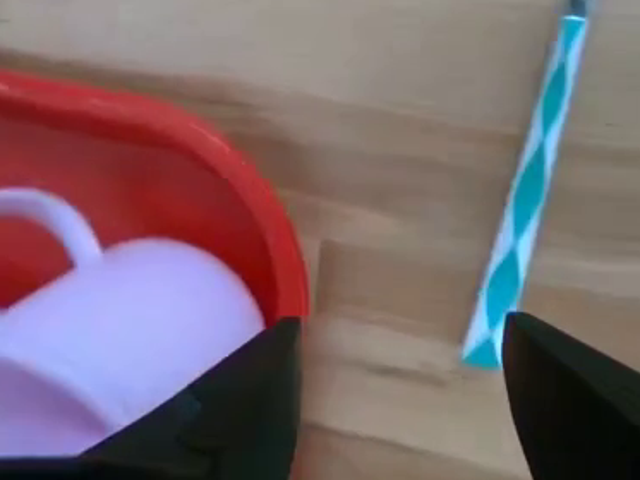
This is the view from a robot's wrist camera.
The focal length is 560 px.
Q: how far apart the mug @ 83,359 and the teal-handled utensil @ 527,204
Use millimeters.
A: 139 mm
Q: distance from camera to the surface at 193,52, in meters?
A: 0.196 m
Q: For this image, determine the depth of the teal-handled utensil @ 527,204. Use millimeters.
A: 178 mm
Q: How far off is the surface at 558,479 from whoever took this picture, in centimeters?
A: 8.0 cm
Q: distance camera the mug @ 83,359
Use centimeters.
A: 14.7 cm
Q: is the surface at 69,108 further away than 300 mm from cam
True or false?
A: false
